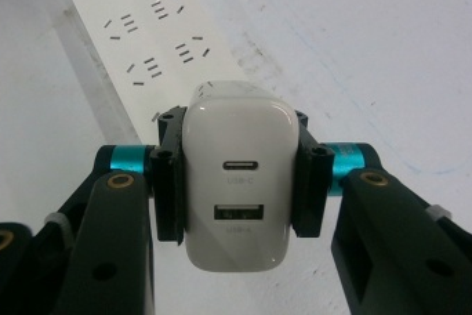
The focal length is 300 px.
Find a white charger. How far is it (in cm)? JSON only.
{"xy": [240, 125], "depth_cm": 8.9}
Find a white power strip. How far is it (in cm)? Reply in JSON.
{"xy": [163, 50], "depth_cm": 21.4}
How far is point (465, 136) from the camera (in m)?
0.226
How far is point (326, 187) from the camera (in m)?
0.088
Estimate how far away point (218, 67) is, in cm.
21.1
